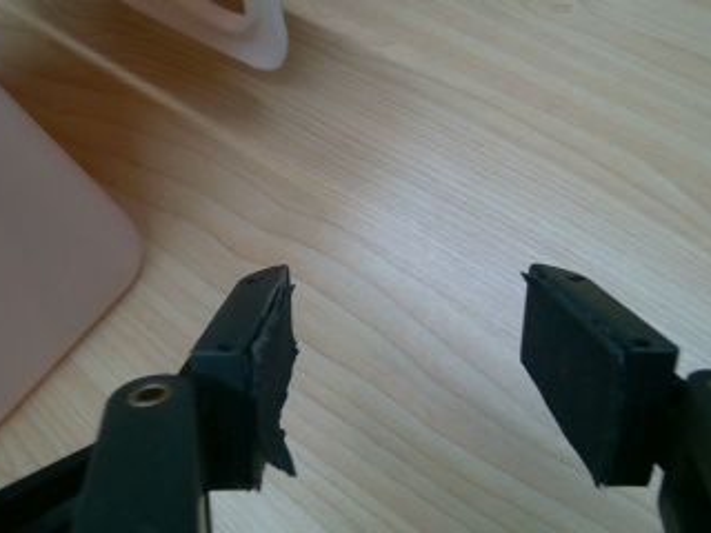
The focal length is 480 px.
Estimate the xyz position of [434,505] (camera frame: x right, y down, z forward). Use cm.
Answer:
(2.5, 7.4, 14.9)

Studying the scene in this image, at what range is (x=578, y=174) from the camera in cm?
19.0

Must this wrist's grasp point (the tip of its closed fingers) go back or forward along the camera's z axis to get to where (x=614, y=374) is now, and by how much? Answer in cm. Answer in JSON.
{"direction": "back", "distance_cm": 4.3}

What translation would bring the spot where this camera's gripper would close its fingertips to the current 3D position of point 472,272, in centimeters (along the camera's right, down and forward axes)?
(3.2, -0.4, 6.7)

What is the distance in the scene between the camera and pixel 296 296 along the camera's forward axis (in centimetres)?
18.2

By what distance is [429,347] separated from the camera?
16.9 centimetres

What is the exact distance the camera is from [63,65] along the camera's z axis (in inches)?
9.82

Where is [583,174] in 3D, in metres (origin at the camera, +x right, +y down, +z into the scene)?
(0.091, -0.037, 0.190)

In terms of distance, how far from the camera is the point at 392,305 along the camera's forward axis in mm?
177

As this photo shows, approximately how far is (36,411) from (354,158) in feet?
0.503

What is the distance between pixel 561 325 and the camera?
0.279 feet

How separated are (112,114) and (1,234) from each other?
116 mm

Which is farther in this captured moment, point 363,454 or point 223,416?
point 363,454

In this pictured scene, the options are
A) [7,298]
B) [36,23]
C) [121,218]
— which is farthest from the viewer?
[36,23]

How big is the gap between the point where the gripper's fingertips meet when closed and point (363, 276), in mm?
71

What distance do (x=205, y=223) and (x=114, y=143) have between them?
0.067m

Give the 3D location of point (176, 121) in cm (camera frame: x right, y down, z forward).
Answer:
(-8.3, -6.8, 22.5)

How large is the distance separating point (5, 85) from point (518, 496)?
0.298m

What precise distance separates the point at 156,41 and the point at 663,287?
10.15 inches

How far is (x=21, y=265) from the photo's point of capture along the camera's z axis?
14.6 cm

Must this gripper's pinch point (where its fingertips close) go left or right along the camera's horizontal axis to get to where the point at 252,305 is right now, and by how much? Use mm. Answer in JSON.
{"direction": "left", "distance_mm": 30}

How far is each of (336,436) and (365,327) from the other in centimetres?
3.8

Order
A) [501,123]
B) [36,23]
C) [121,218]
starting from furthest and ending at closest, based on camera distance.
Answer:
[36,23] > [501,123] > [121,218]

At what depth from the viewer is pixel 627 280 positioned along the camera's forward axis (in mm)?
171

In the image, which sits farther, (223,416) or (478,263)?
(478,263)

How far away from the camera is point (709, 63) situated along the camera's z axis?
20.6 centimetres
